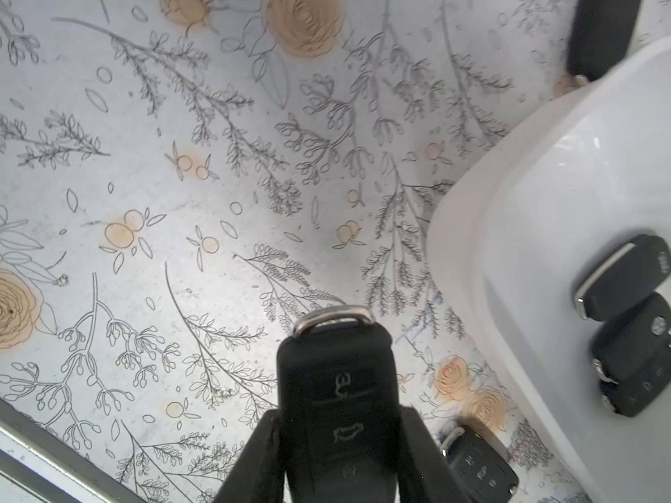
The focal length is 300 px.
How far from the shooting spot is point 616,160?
0.643ft

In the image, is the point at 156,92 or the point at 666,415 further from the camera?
the point at 666,415

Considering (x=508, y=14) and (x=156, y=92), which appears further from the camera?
(x=508, y=14)

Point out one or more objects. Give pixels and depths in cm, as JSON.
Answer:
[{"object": "black car key", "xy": [338, 389], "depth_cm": 7.6}]

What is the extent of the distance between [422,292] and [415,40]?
137 millimetres

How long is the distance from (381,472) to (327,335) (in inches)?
1.42

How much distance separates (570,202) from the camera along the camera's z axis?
0.20 m

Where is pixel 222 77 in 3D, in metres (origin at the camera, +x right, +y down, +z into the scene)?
(-0.056, -0.081, 0.150)

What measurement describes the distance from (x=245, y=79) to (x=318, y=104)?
3.9cm

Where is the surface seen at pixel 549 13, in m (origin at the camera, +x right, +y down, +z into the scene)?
(0.129, -0.134, 0.182)

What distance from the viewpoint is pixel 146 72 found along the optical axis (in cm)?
14.3

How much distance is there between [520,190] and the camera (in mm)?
192

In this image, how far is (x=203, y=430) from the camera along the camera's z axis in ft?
0.58

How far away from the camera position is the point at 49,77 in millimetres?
135

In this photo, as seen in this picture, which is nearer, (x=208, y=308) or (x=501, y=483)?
(x=208, y=308)

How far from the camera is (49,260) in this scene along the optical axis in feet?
0.48

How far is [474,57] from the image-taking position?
0.578 feet

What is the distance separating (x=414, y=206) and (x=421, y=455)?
5.36 inches
